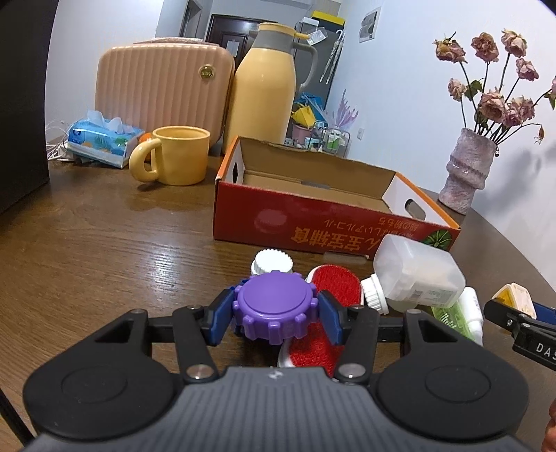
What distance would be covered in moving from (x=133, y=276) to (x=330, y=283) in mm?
177

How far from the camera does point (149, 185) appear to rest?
1.187 feet

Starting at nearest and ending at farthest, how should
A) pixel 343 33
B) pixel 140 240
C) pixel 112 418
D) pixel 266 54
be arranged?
pixel 112 418 → pixel 140 240 → pixel 266 54 → pixel 343 33

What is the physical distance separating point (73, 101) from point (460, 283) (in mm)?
3428

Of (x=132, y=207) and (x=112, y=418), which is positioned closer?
(x=112, y=418)

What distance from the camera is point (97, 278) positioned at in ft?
0.64

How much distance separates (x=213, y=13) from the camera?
3.22m

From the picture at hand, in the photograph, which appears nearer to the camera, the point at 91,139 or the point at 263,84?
the point at 91,139

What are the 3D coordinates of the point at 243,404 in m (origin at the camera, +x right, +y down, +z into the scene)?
(-0.007, 0.038, 0.048)

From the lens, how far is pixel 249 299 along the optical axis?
142 mm

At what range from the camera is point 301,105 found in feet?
8.39

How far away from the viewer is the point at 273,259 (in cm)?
24.9

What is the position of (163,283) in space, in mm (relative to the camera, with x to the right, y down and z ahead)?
(-101, 45, 213)

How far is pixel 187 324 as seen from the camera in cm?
9.0

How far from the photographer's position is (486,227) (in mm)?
593

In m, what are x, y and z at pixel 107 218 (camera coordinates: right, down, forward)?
(-0.207, -0.016, 0.270)

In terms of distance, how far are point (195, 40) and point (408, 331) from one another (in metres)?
0.64

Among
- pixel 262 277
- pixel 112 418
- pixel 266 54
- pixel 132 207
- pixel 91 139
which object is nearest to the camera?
pixel 112 418

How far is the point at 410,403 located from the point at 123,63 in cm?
61.2

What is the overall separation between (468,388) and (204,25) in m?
4.94

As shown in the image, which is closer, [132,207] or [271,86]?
[132,207]

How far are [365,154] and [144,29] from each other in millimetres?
2439

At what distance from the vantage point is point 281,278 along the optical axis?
0.16m
